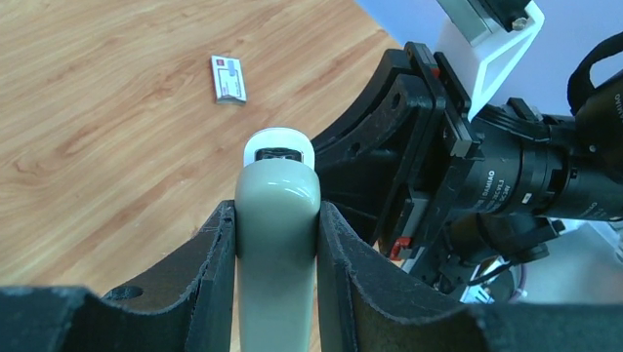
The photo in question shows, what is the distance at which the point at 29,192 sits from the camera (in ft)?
1.28

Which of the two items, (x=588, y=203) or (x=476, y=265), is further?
(x=476, y=265)

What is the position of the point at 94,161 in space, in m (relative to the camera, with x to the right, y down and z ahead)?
(-0.230, -0.015, 0.430)

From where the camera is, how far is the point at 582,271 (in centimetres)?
69.6

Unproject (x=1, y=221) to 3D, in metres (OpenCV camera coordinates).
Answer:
(-0.286, 0.043, 0.369)

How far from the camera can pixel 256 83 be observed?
1.872 feet

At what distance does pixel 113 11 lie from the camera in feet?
1.69

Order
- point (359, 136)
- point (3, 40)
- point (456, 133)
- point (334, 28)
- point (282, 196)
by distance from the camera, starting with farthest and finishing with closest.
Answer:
point (334, 28), point (3, 40), point (359, 136), point (456, 133), point (282, 196)

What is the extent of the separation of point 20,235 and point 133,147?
0.456 feet

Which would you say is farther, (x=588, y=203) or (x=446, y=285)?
(x=446, y=285)

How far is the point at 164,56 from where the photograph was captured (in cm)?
52.2

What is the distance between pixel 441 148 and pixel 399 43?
2.196 feet

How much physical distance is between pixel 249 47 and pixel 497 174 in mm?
460

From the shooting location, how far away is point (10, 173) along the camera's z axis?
0.39 m

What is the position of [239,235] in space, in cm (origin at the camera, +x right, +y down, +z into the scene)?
(-2.4, 2.0, 14.1)

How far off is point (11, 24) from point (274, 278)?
19.38 inches

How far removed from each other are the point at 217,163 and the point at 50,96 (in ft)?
0.64

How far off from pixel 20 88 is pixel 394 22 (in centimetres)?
62.4

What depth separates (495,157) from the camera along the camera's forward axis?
0.21 m

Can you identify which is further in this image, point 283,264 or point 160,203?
point 160,203

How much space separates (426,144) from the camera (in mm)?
195

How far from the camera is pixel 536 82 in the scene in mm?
716

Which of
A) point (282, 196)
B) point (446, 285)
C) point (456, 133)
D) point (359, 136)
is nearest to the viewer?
point (282, 196)
